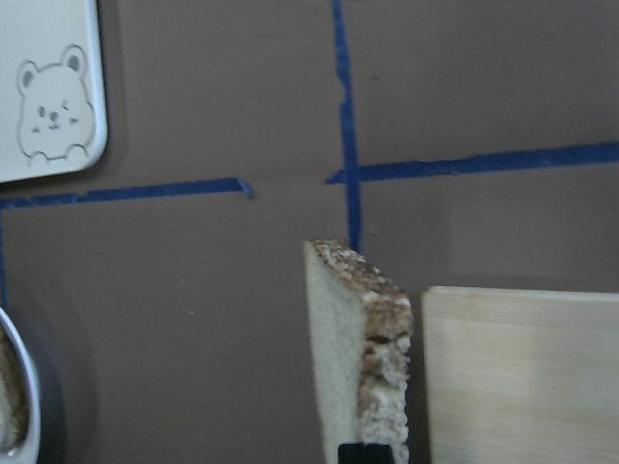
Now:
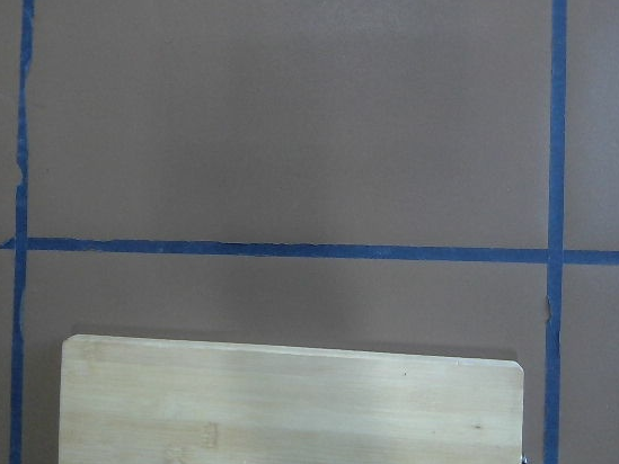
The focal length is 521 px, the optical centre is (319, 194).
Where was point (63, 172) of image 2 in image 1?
[396, 77]
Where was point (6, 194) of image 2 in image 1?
[328, 117]
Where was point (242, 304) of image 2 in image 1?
out of view
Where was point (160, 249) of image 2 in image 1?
[547, 160]
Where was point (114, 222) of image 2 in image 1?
[472, 131]
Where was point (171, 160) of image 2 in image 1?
[552, 28]
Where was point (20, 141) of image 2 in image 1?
[339, 48]
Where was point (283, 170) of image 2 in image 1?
out of view
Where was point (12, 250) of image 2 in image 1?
[343, 184]
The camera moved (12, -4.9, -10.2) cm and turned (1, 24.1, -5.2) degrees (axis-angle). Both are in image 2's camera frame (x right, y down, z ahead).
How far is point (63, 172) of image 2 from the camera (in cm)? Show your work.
Same point in image 1: (396, 77)
Lens distortion: small
Corrected for the turn = (396, 77) rotated by (-1, -24.1, 5.2) degrees = (183, 81)
Disparity in x = 183 − 63 = 120 px
Pixels from centre = 183 − 319 = -136 px
Depth = (focal length × move right − pixels from centre × move ahead) / disparity = (521 × 12 − (-136) × (-10.2)) / 120 = (6252 − 1387.2) / 120 = 4864.8 / 120 = 40.5 cm
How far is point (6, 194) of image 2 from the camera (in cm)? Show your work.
Same point in image 1: (328, 117)
Lens distortion: small
Corrected for the turn = (328, 117) rotated by (-1, -24.1, 5.2) degrees = (105, 111)
Disparity in x = 105 − 6 = 99 px
Pixels from centre = 105 − 319 = -214 px
Depth = (focal length × move right − pixels from centre × move ahead) / disparity = (521 × 12 − (-214) × (-10.2)) / 99 = (6252 − 2182.8) / 99 = 4069.2 / 99 = 41.1 cm
